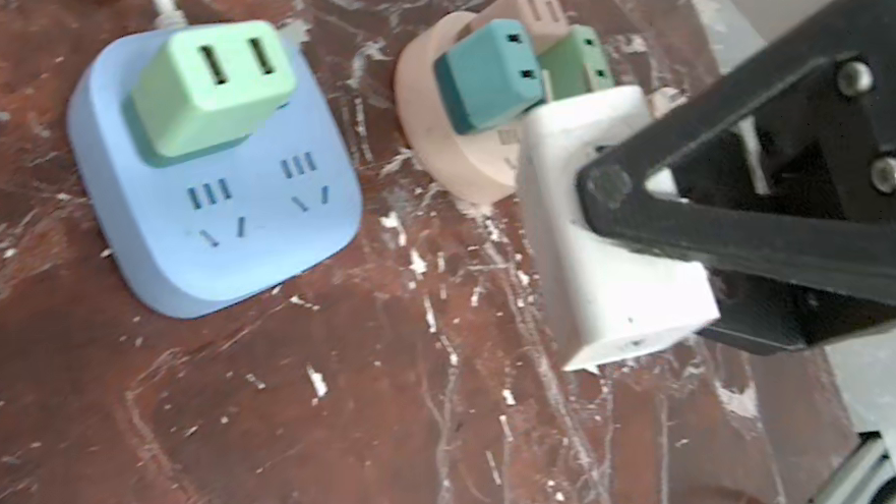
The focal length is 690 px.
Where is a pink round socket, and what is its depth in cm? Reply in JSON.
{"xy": [451, 137], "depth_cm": 35.4}
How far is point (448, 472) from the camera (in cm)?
31.4
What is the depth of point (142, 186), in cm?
23.1
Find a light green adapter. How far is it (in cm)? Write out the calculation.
Location: (212, 97)
Opposite edges: (134, 110), (289, 61)
Span in the image = √((289 − 134)² + (110 − 61)²) = 163 px
True span ≈ 5.1 cm
Distance = focal length × true span / span in the image = 690 × 5.1 / 163 = 21.6 cm
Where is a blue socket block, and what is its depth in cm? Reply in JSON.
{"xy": [217, 211], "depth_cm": 24.5}
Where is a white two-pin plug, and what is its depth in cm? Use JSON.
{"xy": [624, 298], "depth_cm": 15.4}
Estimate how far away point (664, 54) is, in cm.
64.9
